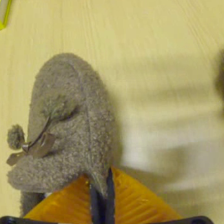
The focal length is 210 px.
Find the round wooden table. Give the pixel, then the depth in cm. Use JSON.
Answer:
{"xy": [157, 16], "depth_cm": 23.5}

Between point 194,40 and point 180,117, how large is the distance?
10.8 centimetres

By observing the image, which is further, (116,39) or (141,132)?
(116,39)

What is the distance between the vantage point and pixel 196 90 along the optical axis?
0.191m

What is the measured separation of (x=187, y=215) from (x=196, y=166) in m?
0.052

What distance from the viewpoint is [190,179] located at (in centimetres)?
16.2

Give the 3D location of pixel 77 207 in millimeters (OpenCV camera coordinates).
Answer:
(-18, 59, 99)

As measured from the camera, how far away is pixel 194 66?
0.201 m

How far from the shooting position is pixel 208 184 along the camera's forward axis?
0.512ft

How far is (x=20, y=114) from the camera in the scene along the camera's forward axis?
8.65 inches

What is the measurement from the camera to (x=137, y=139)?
0.185 meters

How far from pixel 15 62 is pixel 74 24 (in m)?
0.100

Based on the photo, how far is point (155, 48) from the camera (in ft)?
0.717

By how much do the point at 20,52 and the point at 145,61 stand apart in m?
0.171

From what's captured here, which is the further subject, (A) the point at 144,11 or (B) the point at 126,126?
(A) the point at 144,11

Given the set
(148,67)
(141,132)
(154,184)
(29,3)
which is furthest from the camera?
(29,3)

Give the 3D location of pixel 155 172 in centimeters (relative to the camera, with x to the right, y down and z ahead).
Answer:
(3.7, 6.1, 17.1)

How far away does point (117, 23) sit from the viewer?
242 millimetres
